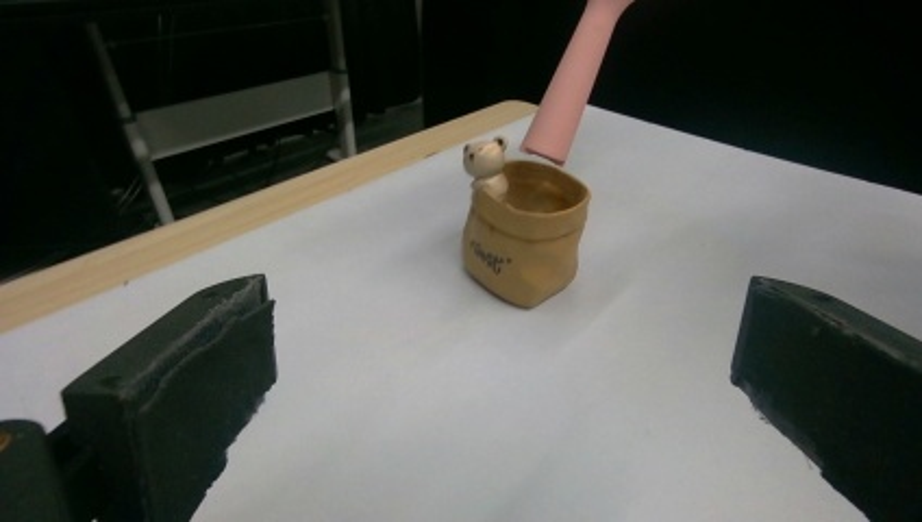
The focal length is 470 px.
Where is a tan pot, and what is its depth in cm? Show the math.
Location: (522, 233)
Endpoints: (469, 219), (576, 246)
Span in the image = √((576 − 469)² + (246 − 219)²) = 110 px
Physical span ≈ 7.4 cm
Depth = focal length × physical span / span in the image = 470 × 7.4 / 110 = 31.6 cm
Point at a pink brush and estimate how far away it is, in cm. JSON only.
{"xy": [551, 131], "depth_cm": 30.1}
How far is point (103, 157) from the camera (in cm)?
144.0
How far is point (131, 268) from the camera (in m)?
0.39
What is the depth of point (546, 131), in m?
0.30
